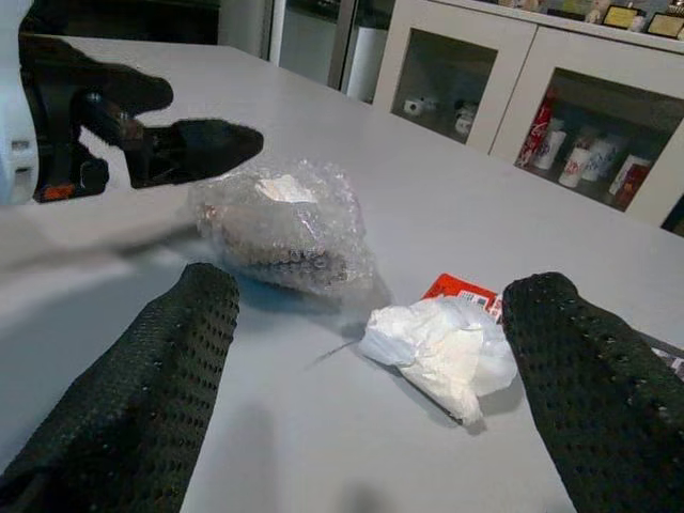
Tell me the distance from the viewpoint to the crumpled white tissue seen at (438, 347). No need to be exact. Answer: 202 mm.
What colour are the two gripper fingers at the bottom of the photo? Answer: The gripper fingers are black.
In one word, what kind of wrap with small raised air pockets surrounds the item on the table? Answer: Bubble
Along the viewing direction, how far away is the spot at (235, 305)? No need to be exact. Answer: 98 mm.
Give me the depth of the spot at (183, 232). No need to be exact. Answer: 284 mm.
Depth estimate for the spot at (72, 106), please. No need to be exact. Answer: 169 mm.
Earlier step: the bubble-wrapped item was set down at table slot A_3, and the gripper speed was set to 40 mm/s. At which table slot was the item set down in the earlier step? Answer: Slot A_3
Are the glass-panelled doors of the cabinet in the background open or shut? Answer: The cabinet doors are shut.
